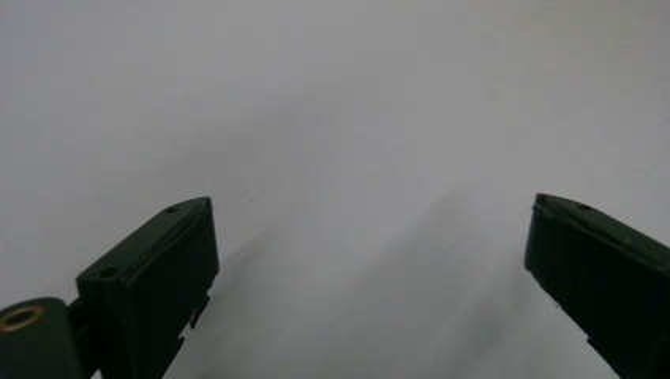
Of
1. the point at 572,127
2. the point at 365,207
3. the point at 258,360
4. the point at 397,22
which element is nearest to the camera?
the point at 258,360

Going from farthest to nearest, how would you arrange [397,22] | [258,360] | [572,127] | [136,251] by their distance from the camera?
[397,22], [572,127], [258,360], [136,251]

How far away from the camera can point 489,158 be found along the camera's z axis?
147mm

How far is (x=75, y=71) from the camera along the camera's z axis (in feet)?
0.508

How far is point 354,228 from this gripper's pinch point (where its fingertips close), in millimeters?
18

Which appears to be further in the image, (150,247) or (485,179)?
(485,179)

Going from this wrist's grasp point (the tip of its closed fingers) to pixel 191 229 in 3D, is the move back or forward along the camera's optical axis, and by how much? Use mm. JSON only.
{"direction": "back", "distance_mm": 34}

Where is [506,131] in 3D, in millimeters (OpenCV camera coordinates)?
(78, -26, 154)

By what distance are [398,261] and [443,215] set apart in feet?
0.087

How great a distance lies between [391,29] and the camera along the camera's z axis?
18.3 cm

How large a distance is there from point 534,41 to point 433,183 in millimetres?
114

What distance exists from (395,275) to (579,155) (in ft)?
0.334

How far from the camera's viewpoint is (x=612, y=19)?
0.656 feet

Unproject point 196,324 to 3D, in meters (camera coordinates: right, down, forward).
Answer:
(-0.044, 0.044, 0.111)

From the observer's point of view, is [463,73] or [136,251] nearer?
[136,251]

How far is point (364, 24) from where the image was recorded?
18.4cm

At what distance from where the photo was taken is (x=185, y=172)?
13.5 cm

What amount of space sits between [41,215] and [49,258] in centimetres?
1.8

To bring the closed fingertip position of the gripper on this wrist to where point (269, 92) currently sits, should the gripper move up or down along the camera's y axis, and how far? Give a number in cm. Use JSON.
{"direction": "up", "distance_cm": 5.1}

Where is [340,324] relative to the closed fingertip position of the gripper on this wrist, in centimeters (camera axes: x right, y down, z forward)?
(-0.8, 3.8, 0.0)

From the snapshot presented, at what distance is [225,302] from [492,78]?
15.8cm

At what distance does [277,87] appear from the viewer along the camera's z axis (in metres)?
0.157

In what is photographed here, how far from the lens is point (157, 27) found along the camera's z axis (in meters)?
0.172

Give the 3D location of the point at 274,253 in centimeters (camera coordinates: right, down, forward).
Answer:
(-2.1, 2.3, 12.2)

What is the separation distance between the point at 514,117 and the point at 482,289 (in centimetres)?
8.4

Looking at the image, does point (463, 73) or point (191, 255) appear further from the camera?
point (463, 73)

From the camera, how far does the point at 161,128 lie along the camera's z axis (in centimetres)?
14.3
